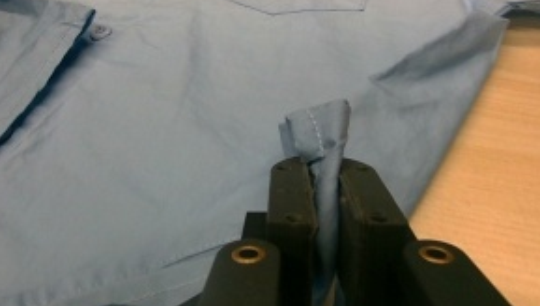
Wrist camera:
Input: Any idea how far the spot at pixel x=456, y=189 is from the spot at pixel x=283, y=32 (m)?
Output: 0.116
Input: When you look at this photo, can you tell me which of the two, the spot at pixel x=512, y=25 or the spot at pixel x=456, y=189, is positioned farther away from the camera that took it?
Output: spot at pixel x=512, y=25
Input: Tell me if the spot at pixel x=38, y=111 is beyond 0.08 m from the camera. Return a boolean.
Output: True
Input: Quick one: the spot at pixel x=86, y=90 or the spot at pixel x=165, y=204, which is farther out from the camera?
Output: spot at pixel x=86, y=90
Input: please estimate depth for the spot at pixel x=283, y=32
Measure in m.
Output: 0.206
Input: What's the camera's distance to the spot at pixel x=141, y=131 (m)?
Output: 0.168
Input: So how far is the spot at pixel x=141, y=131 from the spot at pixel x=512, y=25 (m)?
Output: 0.183
